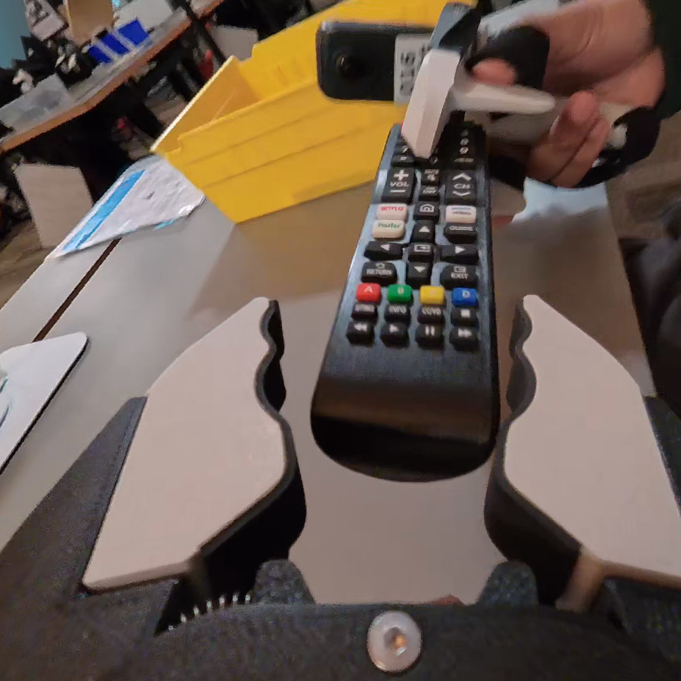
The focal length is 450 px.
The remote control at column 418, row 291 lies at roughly thirteen centimetres from the camera.
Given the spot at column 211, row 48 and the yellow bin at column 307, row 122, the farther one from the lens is the spot at column 211, row 48.
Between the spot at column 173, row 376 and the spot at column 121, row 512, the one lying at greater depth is the spot at column 173, row 376.
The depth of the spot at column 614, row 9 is twenty-one centimetres.
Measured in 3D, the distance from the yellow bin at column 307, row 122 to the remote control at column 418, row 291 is thirty-one centimetres.
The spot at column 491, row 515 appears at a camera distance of eight centimetres.
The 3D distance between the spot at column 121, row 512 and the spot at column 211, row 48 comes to one hundred forty-three centimetres.
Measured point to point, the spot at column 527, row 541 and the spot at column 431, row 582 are fourteen centimetres apart.
